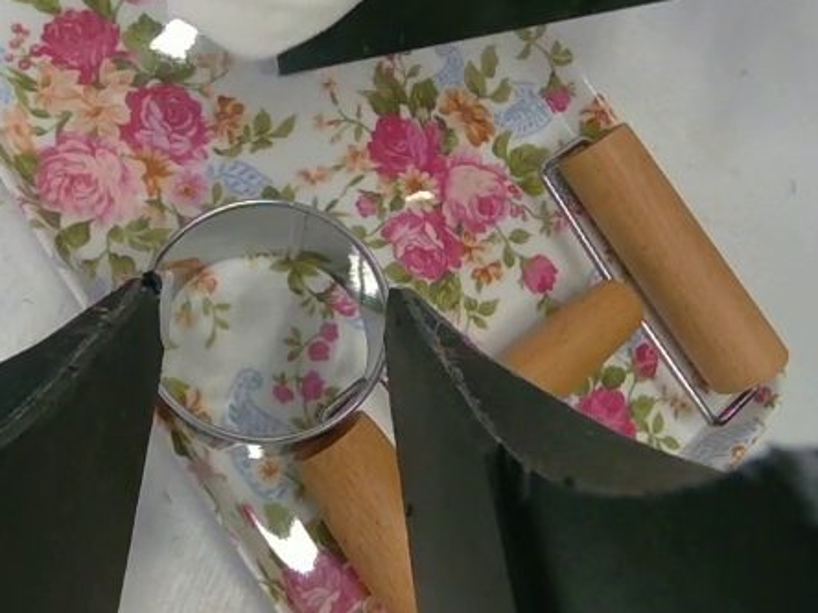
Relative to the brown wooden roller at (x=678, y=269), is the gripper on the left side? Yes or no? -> yes
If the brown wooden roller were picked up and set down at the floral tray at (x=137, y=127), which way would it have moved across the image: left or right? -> left
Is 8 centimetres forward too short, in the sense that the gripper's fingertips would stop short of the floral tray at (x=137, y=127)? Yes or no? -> yes
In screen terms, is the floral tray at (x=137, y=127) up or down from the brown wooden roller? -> up
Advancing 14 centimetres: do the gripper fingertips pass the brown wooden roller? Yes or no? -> yes
